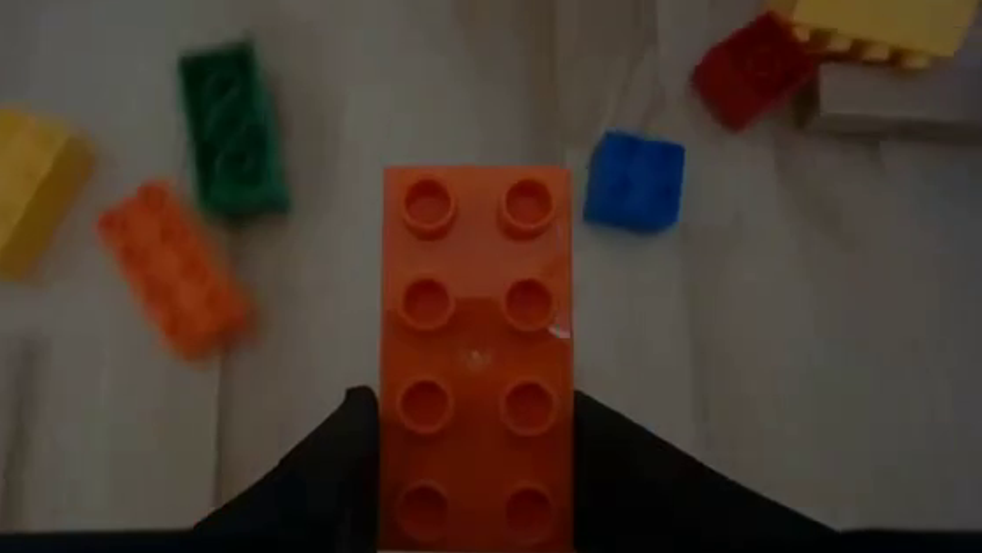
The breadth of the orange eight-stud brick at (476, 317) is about 3.0 centimeters.
